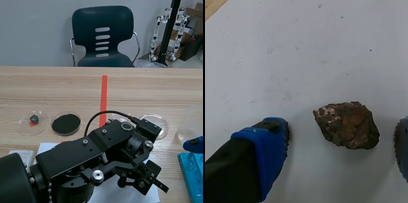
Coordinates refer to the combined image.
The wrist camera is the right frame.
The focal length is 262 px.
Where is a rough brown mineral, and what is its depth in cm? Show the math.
Pixel: (347, 125)
Edge pixels: (321, 129), (374, 124)
Size in the image = sqrt((374 - 321)^2 + (129 - 124)^2) = 53 px
Physical size ≈ 2.1 cm
Depth = focal length * physical size / size in the image = 262 * 2.1 / 53 = 10.4 cm
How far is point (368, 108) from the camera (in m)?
0.114
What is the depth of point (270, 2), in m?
0.100
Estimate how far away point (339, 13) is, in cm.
10.1
